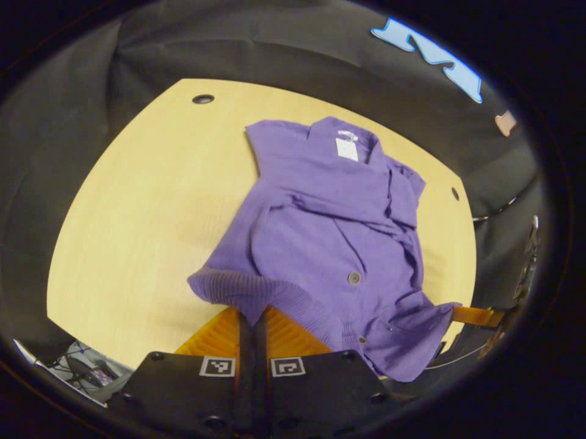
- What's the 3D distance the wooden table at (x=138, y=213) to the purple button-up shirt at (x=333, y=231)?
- 333mm.
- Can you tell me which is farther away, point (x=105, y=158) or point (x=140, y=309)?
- Point (x=105, y=158).
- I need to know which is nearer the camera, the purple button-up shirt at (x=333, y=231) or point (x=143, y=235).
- Point (x=143, y=235).
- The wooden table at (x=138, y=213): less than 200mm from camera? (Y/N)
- N.
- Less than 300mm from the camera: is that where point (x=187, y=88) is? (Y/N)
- N.
